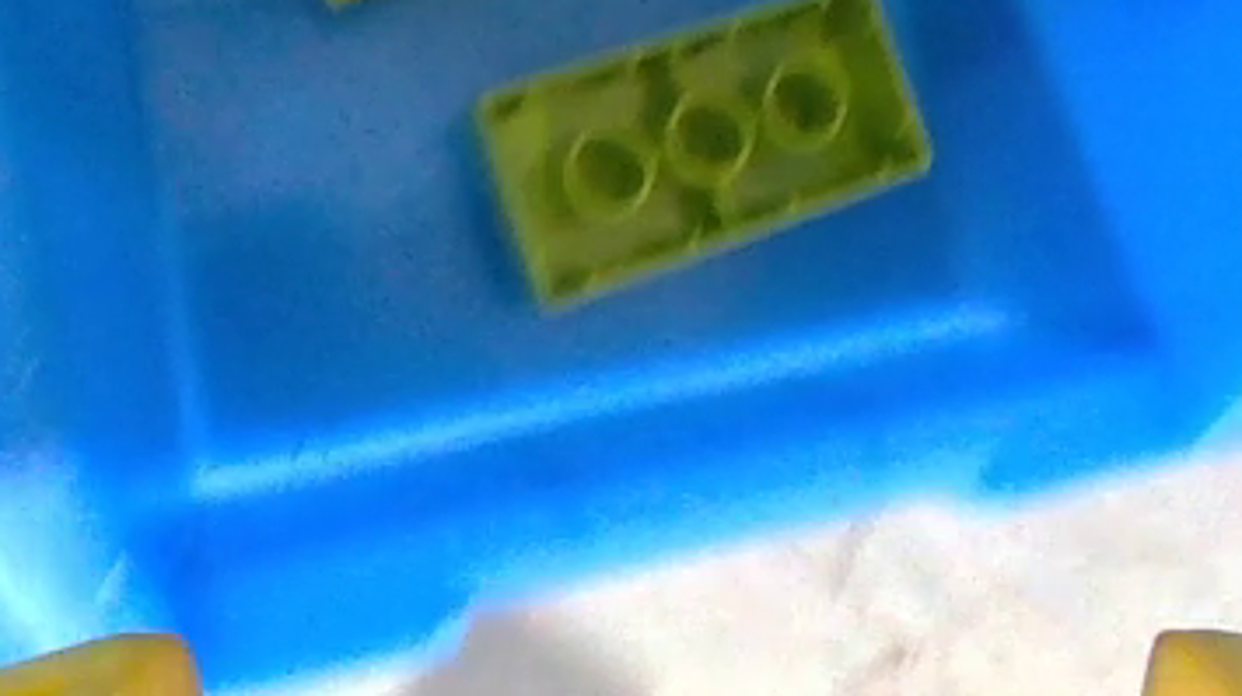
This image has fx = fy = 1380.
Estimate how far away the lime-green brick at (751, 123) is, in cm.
20.9
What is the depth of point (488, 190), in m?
0.212
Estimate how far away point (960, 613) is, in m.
0.234
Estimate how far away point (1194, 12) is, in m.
0.170
